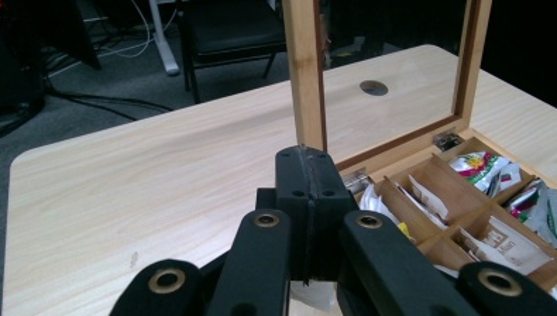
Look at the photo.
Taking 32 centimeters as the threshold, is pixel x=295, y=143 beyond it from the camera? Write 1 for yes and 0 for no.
1
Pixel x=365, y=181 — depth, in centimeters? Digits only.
29.8
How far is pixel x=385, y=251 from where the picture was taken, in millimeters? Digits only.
63
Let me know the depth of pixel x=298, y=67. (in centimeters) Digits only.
22.7
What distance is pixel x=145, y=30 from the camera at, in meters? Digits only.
2.123
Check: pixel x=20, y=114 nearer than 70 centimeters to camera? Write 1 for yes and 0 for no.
0
